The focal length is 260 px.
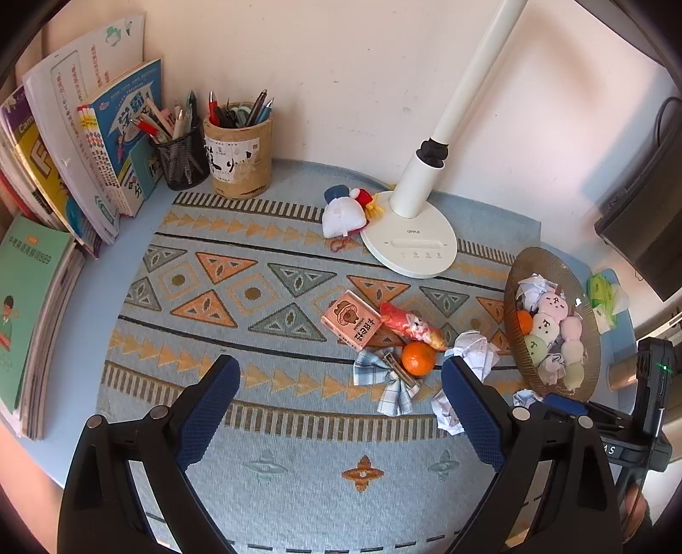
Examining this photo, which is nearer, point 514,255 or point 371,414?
point 371,414

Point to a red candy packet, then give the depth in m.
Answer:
(408, 326), 0.274 m

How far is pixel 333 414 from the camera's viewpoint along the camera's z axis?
0.25 m

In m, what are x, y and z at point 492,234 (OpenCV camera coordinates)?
(0.297, -0.095, 0.435)

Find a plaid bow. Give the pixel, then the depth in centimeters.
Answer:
[389,384], 26.8 centimeters

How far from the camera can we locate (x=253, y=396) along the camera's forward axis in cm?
24.1

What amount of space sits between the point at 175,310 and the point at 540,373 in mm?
492

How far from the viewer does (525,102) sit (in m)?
0.23

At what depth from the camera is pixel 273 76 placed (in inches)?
10.44

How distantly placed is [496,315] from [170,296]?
45.4cm

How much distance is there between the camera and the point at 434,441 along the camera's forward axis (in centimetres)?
24.8

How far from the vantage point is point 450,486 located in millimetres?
221

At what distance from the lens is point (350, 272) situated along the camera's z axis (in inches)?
13.11

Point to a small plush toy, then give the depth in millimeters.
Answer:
(342,215), 329 millimeters

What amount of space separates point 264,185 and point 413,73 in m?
0.27

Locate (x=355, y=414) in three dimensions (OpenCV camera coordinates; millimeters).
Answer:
(18, 137, 252)

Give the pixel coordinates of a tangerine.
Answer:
(418,358)

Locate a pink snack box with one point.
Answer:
[351, 326]

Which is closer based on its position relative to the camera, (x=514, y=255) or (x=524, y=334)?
(x=524, y=334)

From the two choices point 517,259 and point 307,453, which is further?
point 517,259

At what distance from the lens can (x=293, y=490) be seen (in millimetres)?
200

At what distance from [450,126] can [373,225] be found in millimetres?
172
